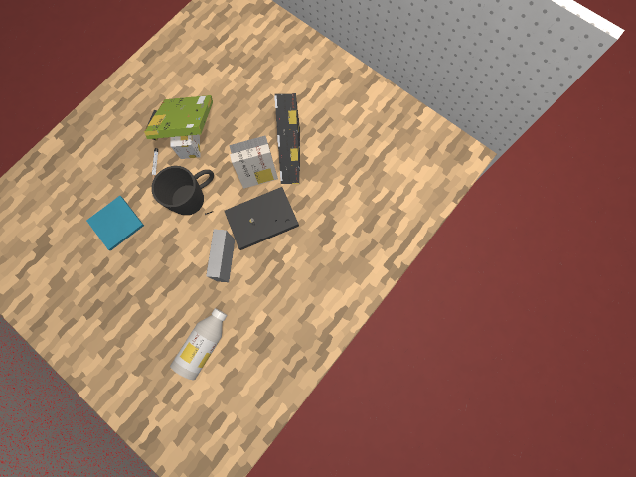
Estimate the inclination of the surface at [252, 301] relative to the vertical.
90 degrees
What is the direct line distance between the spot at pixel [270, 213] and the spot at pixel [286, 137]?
170 millimetres
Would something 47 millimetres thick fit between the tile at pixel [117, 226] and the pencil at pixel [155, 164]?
yes
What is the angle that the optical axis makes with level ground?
76 degrees
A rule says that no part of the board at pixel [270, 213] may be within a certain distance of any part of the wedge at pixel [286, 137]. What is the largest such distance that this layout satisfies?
13 millimetres
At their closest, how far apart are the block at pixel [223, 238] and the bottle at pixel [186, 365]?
59 millimetres
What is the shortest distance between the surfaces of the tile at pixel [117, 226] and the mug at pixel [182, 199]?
73 millimetres
